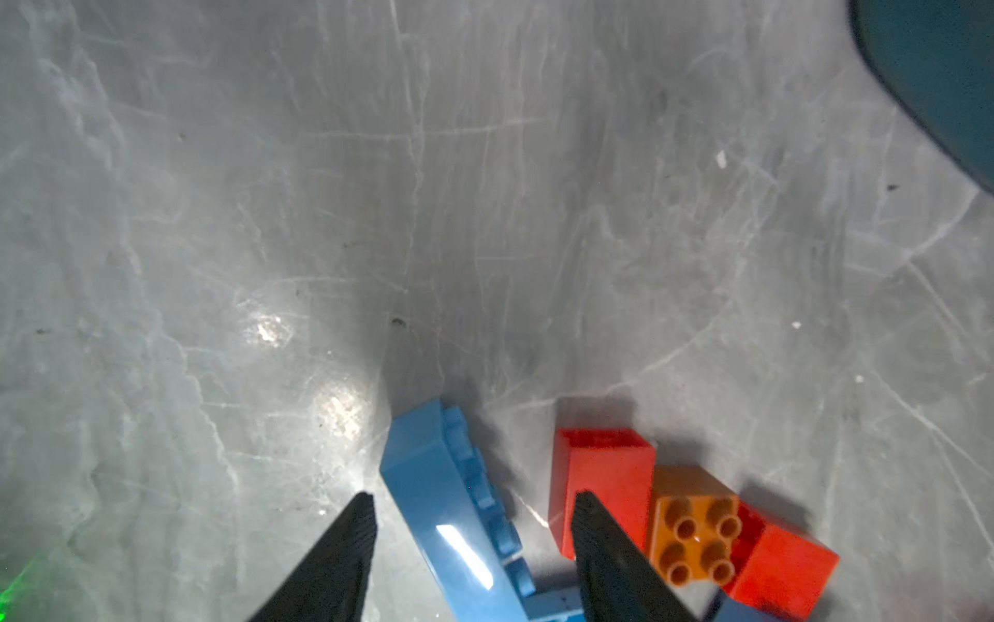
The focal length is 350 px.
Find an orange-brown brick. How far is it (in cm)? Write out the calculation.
Pixel: (695, 525)
Edge pixels: (649, 522), (741, 530)
Apparent span = √((741 − 649)² + (530 − 522)²) = 92 px
Actual span ≈ 3.3 cm
Distance from the camera = focal length × actual span ÷ apparent span = 350 × 3.3 ÷ 92 = 12.6 cm
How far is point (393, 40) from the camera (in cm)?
11.0
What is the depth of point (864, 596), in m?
0.160
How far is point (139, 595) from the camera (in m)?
0.120
